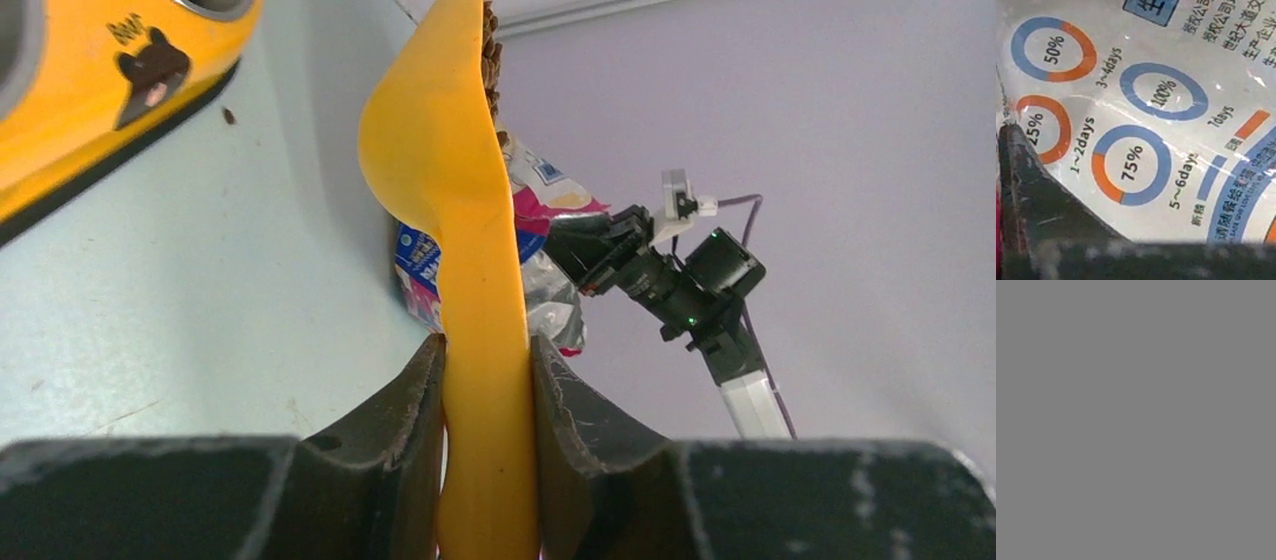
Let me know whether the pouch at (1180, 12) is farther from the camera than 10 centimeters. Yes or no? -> yes
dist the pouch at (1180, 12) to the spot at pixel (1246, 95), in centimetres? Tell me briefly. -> Best guess: 3.6 centimeters.
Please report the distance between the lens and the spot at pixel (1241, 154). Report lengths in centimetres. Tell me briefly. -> It's roughly 20.9 centimeters from the lens.
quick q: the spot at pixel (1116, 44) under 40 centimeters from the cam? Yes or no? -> yes
